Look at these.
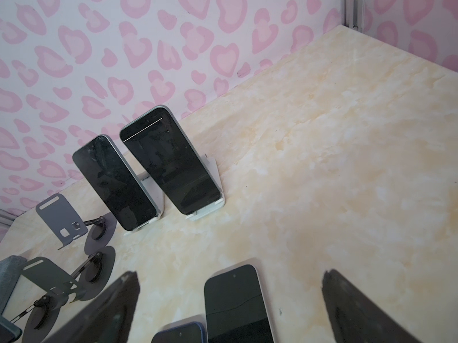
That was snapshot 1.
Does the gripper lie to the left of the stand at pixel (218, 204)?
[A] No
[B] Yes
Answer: [A]
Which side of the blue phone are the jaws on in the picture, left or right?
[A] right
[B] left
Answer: [A]
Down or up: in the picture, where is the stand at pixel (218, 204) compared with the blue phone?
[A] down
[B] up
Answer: [B]
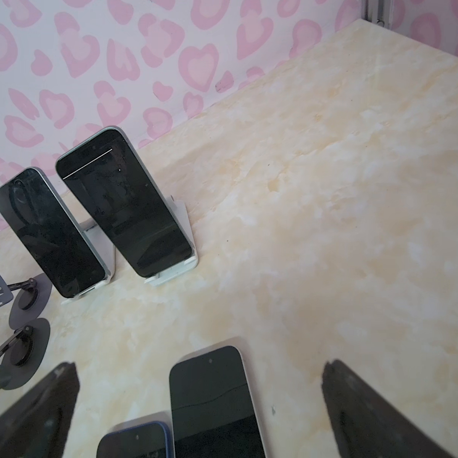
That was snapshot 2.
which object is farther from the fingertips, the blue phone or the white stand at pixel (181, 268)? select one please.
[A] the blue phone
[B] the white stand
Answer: [B]
